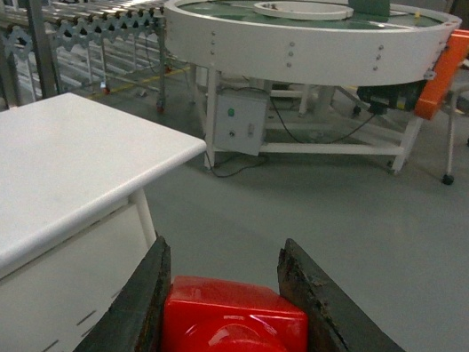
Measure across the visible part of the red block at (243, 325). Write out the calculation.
True span ≈ 3.2 cm
Edge pixels: (162, 325), (307, 325)
Apparent span = 307 − 162 = 145 px
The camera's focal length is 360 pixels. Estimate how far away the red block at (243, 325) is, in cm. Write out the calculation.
Depth = focal length × true span / apparent span = 360 × 3.2 / 145 = 7.9 cm
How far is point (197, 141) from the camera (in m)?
0.745
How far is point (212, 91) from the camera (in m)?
1.857
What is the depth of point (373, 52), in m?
1.561
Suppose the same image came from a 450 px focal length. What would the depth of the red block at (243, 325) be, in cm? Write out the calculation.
Depth = focal length × true span / apparent span = 450 × 3.2 / 145 = 9.9 cm
